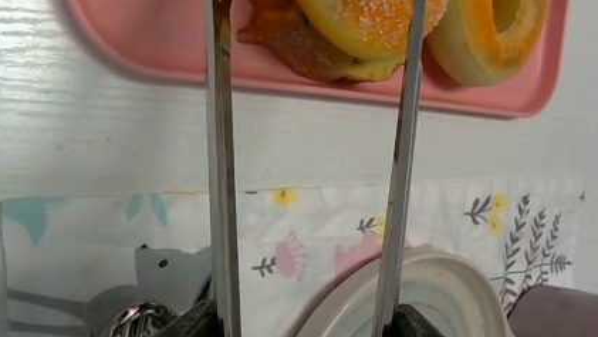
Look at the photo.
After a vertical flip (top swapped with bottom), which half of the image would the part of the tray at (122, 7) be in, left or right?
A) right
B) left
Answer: B
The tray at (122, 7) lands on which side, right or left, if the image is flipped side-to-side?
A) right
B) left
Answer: A
